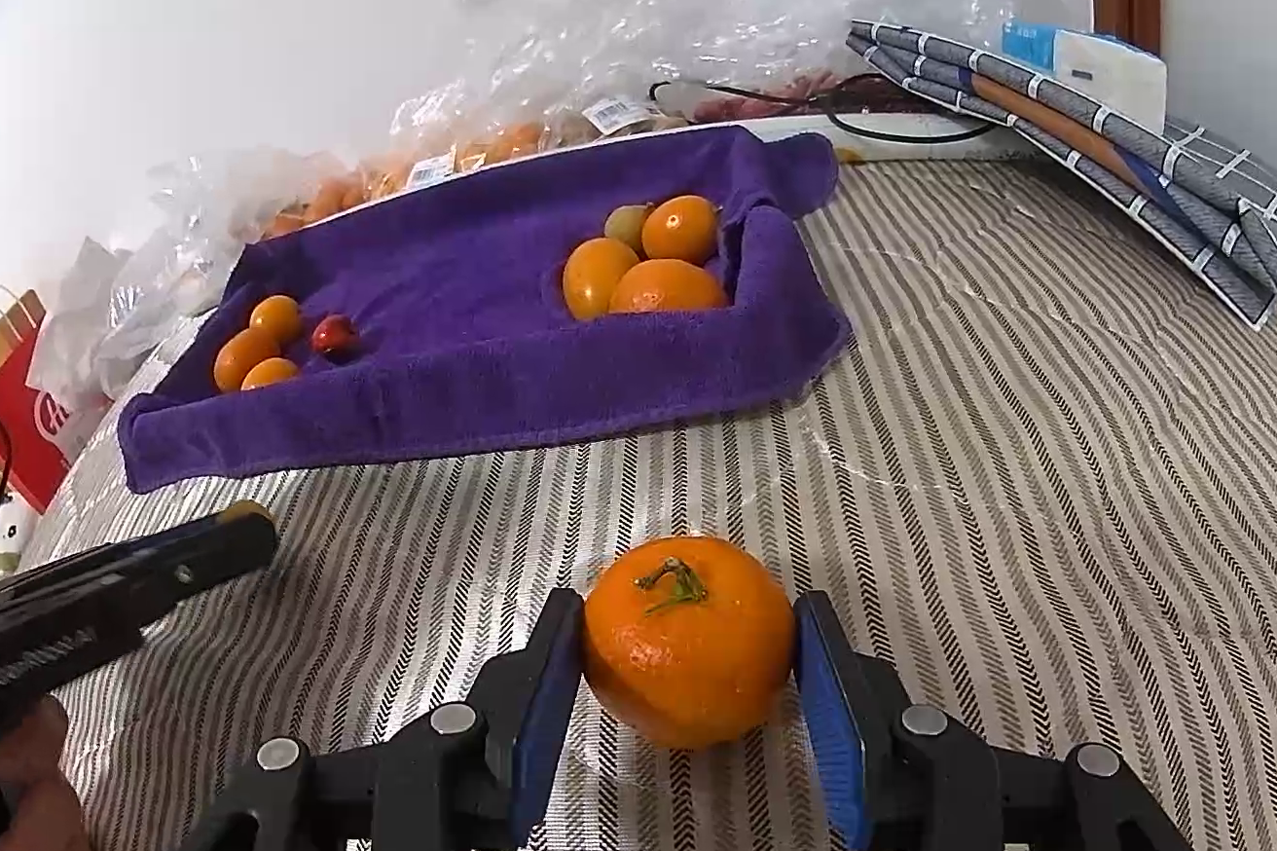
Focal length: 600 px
Suppose the fingers open to 1.9 centimeters. Is the mandarin narrow enough to slip between them? Return a boolean.
=> false
When the mandarin is moved to the folded checked cloth at [1115, 152], does it go right or left in the photo?
=> right
In the frame, which way do you look from the mandarin to find the folded checked cloth at [1115, 152]: down or up?
=> up
